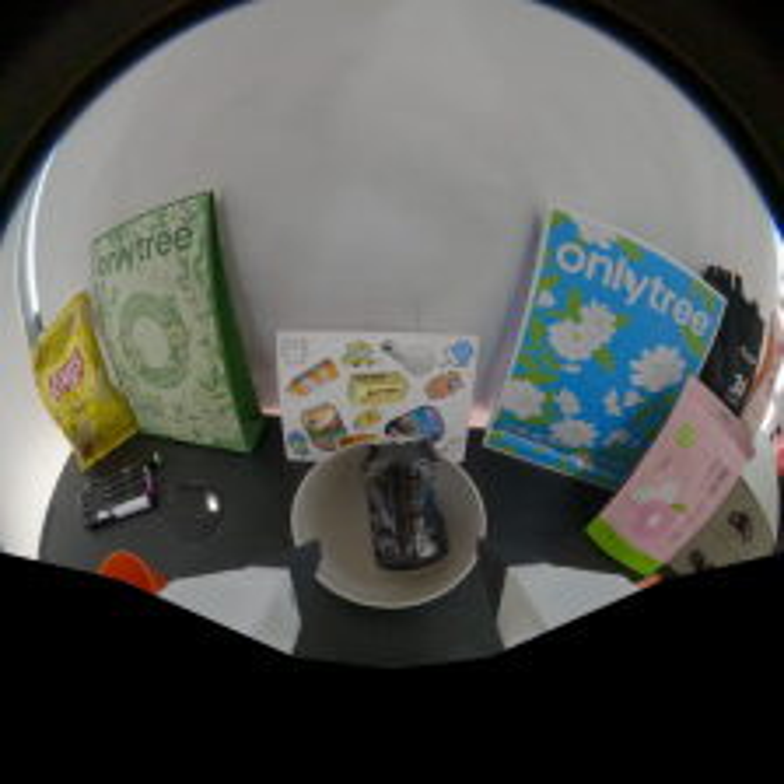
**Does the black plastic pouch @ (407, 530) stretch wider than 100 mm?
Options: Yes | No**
No

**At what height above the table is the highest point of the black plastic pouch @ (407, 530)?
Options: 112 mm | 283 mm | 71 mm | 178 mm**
112 mm

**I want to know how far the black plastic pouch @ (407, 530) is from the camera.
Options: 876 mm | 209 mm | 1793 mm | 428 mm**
209 mm

